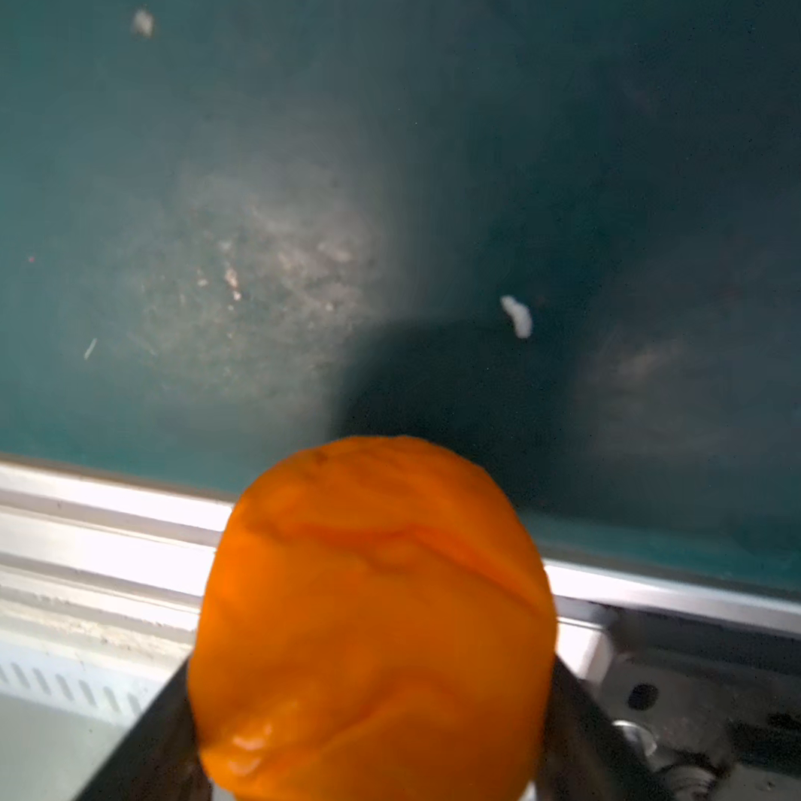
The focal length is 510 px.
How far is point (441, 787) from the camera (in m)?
0.070
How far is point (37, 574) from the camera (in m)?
0.186
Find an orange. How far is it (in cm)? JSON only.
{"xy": [370, 668], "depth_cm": 7.2}
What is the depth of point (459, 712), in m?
0.072
